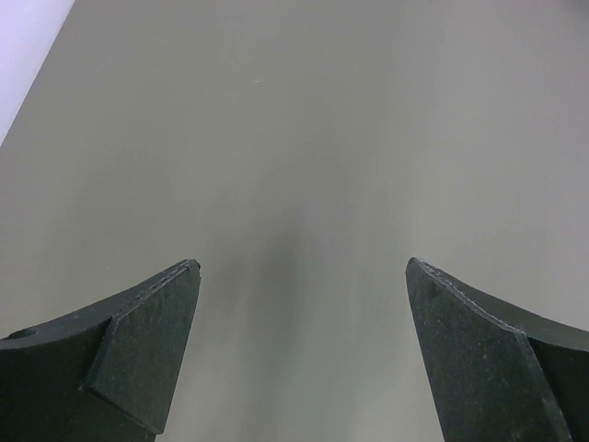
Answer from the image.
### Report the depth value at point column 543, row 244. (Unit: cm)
In this image, the depth of point column 543, row 244 is roughly 26.8 centimetres.

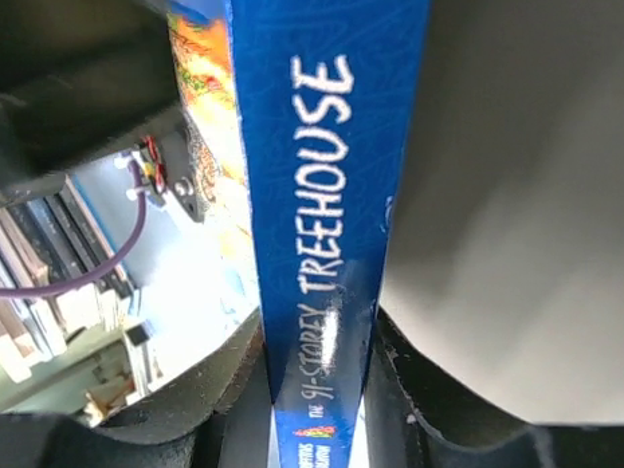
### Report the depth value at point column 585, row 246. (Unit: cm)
In this image, the depth of point column 585, row 246 is roughly 14.7 centimetres.

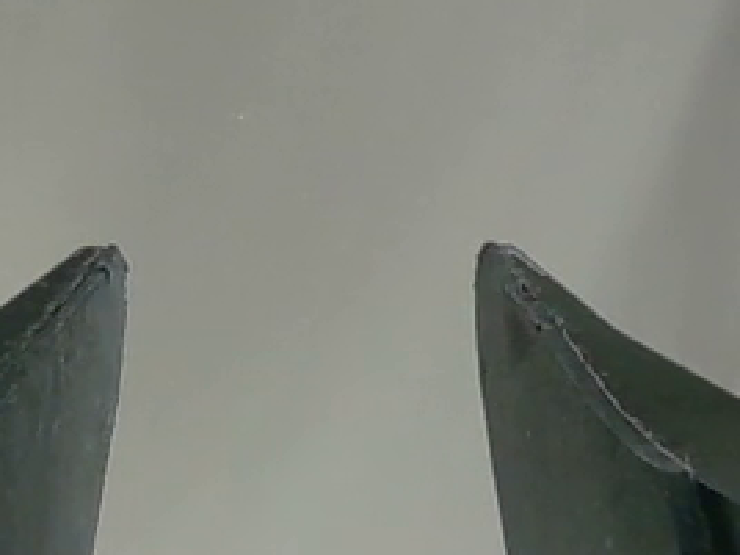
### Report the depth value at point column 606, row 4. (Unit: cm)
In this image, the depth of point column 606, row 4 is roughly 45.2 centimetres.

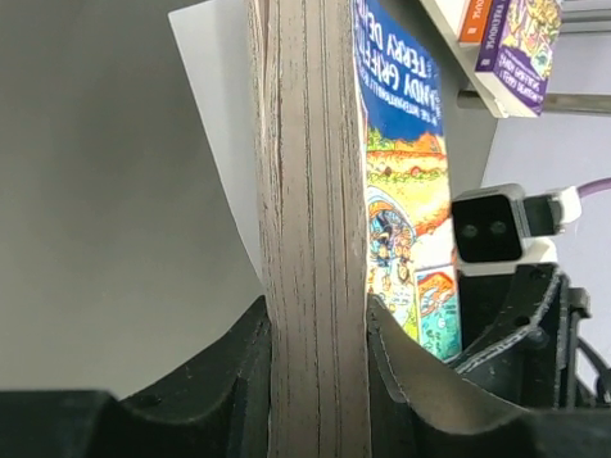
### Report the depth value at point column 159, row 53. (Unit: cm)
In this image, the depth of point column 159, row 53 is roughly 34.7 centimetres.

